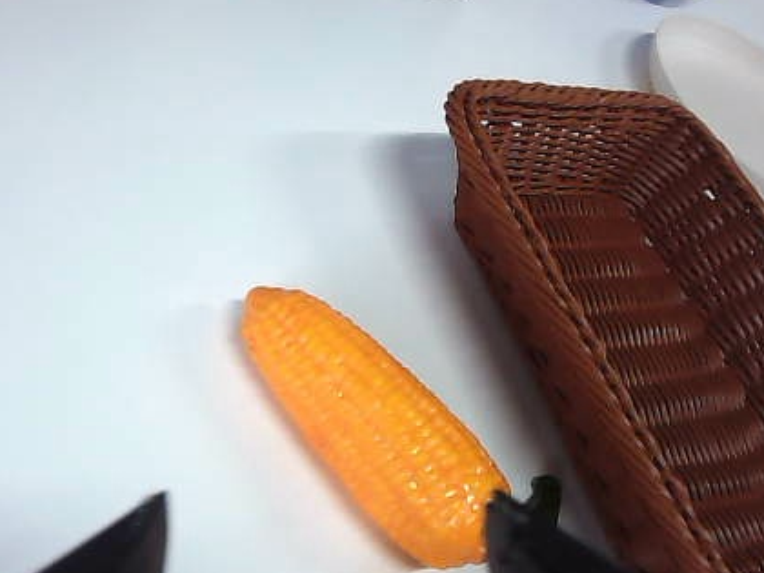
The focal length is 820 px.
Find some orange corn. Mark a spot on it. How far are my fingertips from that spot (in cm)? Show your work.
Where the fingertips would meet: pixel (327, 521), depth ≈ 13.3 cm
Orange corn: pixel (421, 475), depth ≈ 29.5 cm
Forward = object depth - fingertip depth = 29.5 - 13.3 = 16.2 cm
Right of the fingertips ≈ 3.3 cm
Down from the fingertips ≈ 1.7 cm
Distance = sqrt(forward^2 + right^2 + down^2) = sqrt(16.2^2 + 3.3^2 + 1.7^2) = 16.6 cm
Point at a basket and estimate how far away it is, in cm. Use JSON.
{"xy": [724, 412], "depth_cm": 41.8}
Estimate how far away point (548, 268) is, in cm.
34.3
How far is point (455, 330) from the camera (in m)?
0.408
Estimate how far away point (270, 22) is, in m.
0.491
